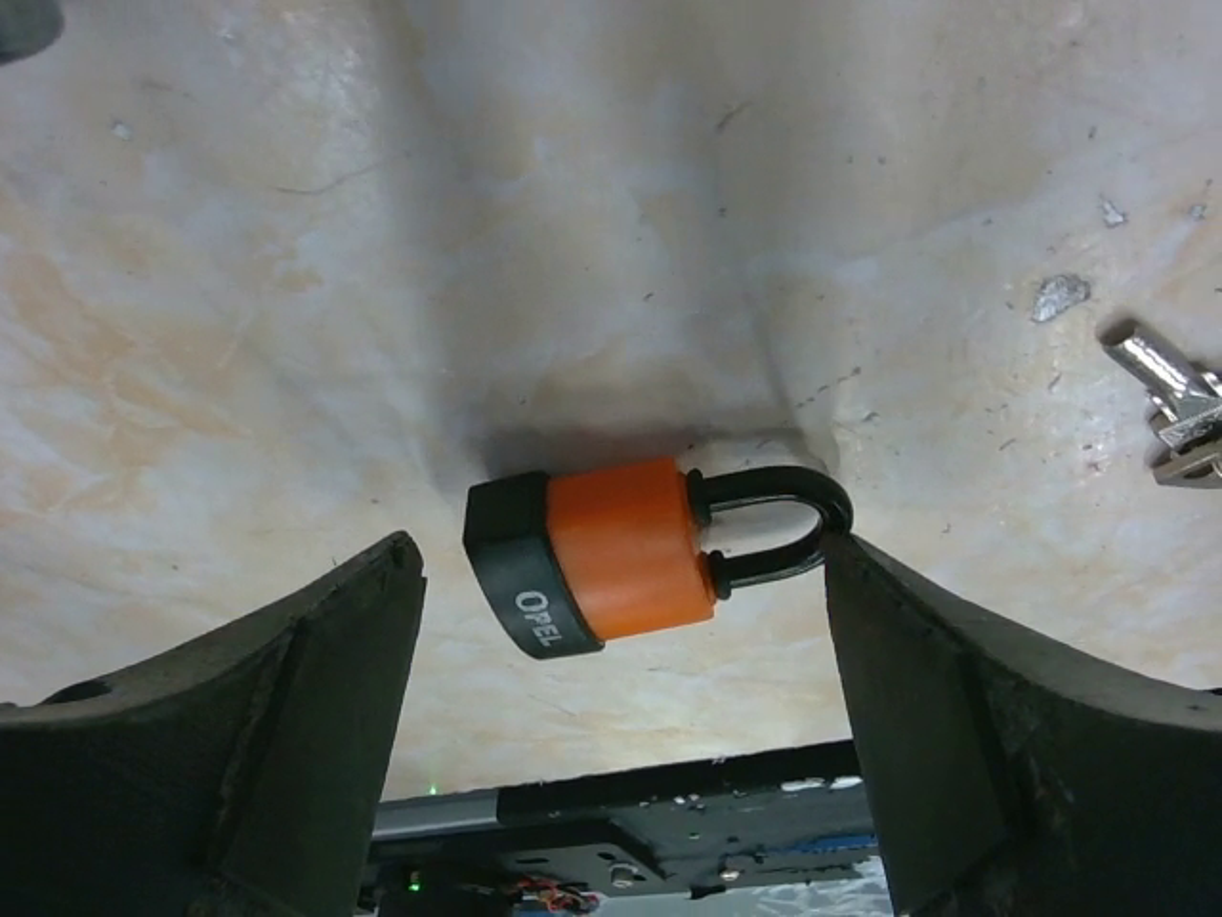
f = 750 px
From end to end, how long is the orange padlock seen at column 592, row 558, in cm? 7.3 cm
Kindly provide the distance between the small metal key seen at column 1186, row 392 and the orange padlock seen at column 592, row 558. Report lengths in cm. 10.7 cm
Could you estimate how far the orange padlock seen at column 592, row 558 is from the camera, in cm? 13.6 cm
